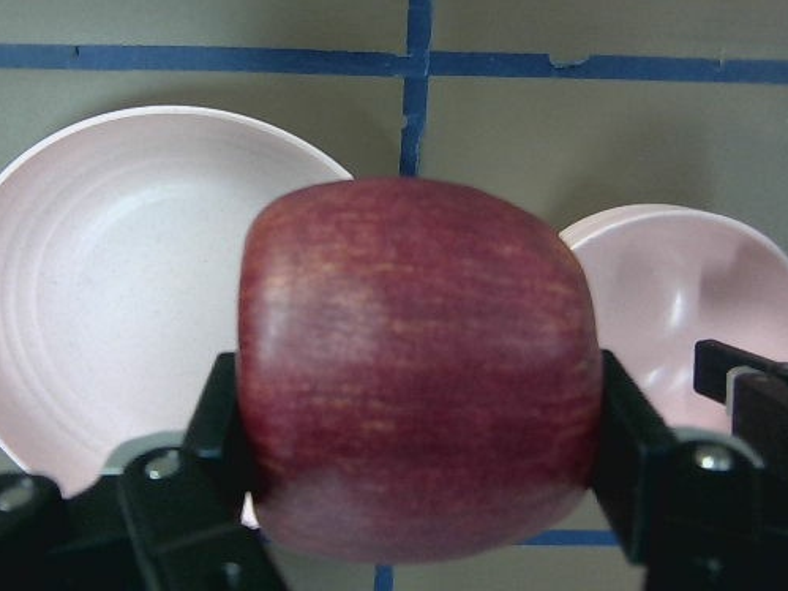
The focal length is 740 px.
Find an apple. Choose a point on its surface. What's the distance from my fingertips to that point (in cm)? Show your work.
Where the fingertips would meet: pixel (413, 388), depth ~ 15.9 cm
Apple: pixel (419, 370), depth ~ 11.9 cm
Forward = object depth - fingertip depth = 11.9 - 15.9 = -4.0 cm
Right of the fingertips ~ -0.2 cm
Down from the fingertips ~ -1.3 cm
Distance = sqrt(forward**2 + right**2 + down**2) = sqrt((-4.0)**2 + (-0.2)**2 + (-1.3)**2) = 4.2 cm
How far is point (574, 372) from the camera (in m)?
0.128
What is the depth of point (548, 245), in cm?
14.0
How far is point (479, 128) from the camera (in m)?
0.312
